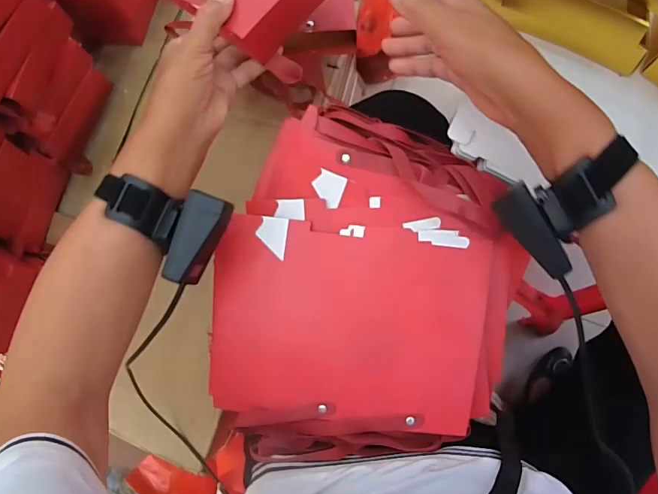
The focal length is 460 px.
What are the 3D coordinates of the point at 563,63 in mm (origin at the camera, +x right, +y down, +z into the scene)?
(222, -166, 367)

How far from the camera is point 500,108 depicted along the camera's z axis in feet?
0.897

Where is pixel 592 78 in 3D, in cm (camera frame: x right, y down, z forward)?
(25.1, -15.4, 36.2)

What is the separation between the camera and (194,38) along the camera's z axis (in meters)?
0.328

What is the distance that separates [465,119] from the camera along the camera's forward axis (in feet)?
1.221

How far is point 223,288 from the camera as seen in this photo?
399mm

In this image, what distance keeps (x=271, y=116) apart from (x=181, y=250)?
0.297 m

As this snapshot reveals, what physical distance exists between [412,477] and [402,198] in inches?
8.87

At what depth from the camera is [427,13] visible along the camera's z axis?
0.901 feet

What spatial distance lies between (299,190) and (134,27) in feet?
1.414

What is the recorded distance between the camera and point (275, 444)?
392 millimetres

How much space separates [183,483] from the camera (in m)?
0.644

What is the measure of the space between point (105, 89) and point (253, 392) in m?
0.502

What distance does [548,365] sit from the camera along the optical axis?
763 mm

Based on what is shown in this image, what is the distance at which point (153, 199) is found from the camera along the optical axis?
31.6 cm

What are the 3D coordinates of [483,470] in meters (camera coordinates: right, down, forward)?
(0.124, 0.176, 0.320)
